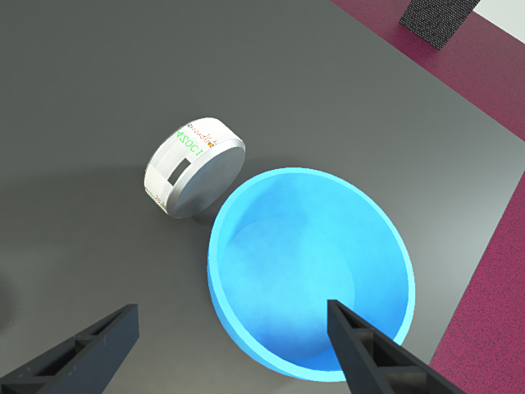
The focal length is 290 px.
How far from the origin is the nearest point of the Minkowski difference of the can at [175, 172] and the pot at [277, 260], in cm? 2.4 centimetres
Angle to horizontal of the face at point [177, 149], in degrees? 27°
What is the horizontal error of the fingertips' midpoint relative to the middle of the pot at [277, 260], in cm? 8.7 centimetres
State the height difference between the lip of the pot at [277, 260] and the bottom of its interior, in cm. 6.2 centimetres
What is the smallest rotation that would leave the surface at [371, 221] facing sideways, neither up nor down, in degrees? 2°
